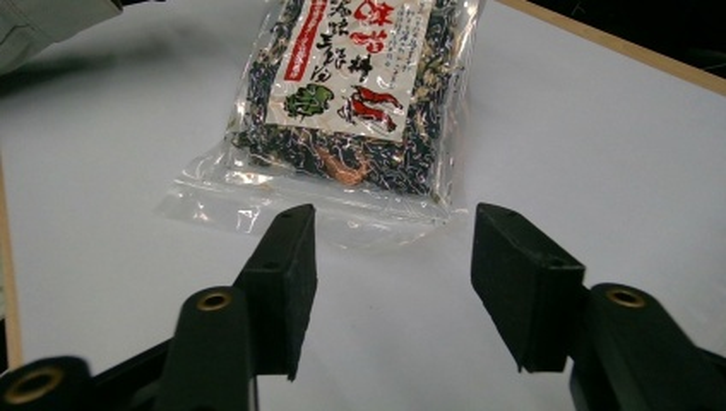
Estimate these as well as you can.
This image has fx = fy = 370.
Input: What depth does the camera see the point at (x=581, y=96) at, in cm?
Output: About 31.2 centimeters
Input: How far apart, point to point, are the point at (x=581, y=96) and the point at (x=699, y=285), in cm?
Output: About 17.6 centimeters
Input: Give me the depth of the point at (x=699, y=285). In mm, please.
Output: About 199 millimeters
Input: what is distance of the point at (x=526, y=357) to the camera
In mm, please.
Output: About 76 millimeters
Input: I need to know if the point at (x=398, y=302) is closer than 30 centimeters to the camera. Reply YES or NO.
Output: YES
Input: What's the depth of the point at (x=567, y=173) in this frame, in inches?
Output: About 10.0 inches
